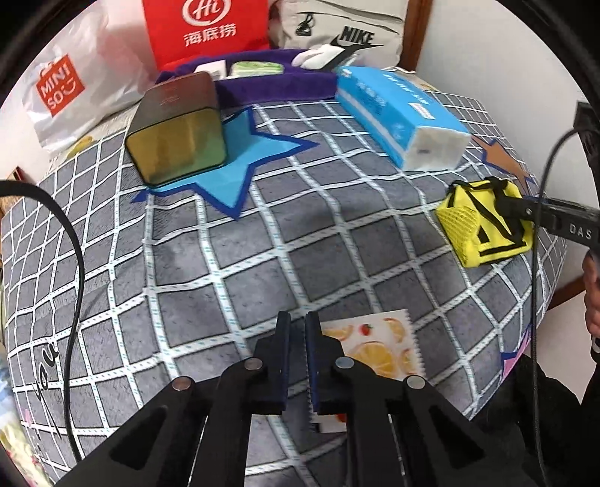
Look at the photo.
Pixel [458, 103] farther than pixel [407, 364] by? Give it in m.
about 0.186 m
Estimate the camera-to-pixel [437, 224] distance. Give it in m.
about 0.162 m
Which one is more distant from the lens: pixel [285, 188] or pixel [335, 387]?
pixel [285, 188]
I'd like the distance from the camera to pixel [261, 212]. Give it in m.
about 0.154 m
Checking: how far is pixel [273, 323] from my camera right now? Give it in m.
about 0.124 m
